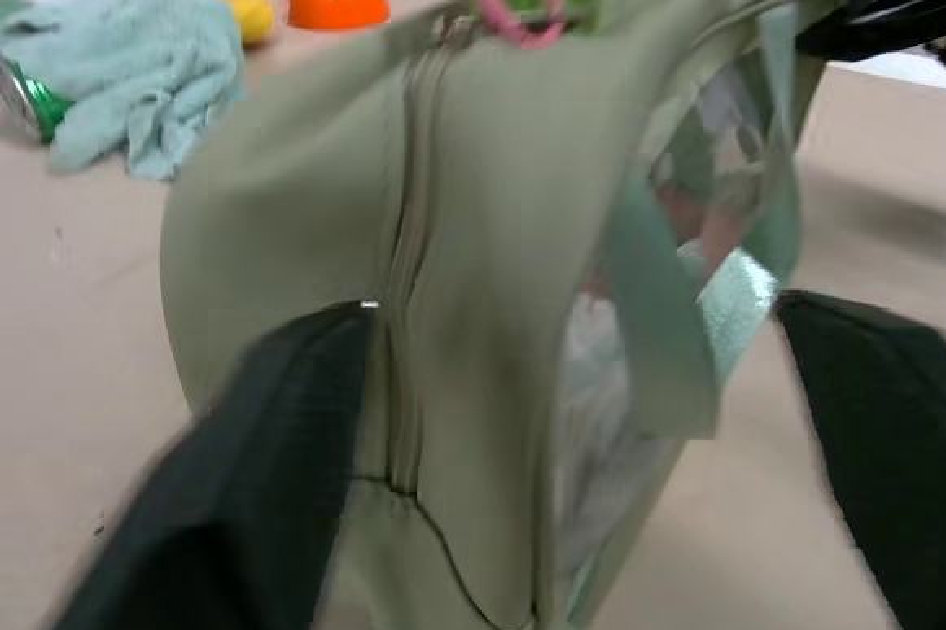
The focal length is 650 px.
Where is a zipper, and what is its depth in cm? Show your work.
Position in the image: (458, 31)
Edges: (387, 444), (449, 16)
Span in the image = sqrt((449 - 387)^2 + (444 - 16)^2) = 432 px
Actual span ≈ 7.8 cm
Depth = focal length * actual span / span in the image = 650 * 7.8 / 432 = 11.7 cm
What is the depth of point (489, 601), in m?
0.116
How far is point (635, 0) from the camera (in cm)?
12.4
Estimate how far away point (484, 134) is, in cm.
10.0
